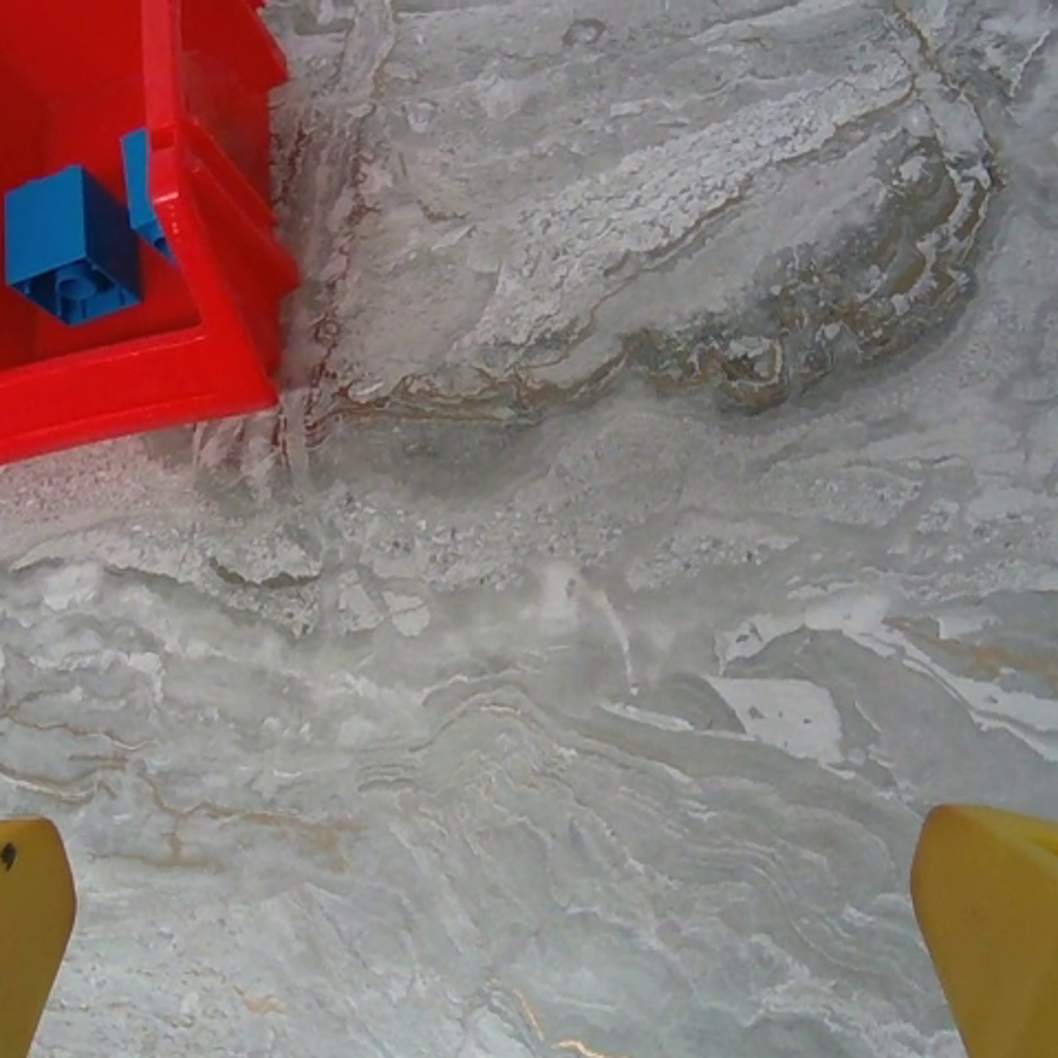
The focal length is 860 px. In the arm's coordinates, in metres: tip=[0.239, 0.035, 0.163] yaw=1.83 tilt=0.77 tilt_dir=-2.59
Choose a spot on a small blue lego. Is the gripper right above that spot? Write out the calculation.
Small blue lego: at (71, 247)
Going straight down, the gripper lands at: (643, 813)
Gap right in the picture ~ -0.170 m
Gap up in the picture ~ 0.183 m
Picture right, in the arm's axes = (cos(yaw), sin(yaw)) = (cos(1.83), sin(1.83)) = (-0.256, 0.967)
Picture up, in the arm's axes = (-sin(yaw), cos(yaw)) = (-0.967, -0.256)
Move = gap right * picture right + gap up * picture up = -0.170 * (-0.256, 0.967) + 0.183 * (-0.967, -0.256) = (-0.133, -0.211) m
Target = tip + move = (0.239, 0.035) + (-0.133, -0.211) = (0.106, -0.176) m
Length of the move = sqrt((-0.133)**2 + (-0.211)**2) = 0.249 m
Lined up (within 0.02 m)? 0.249 >= 0.02, so no
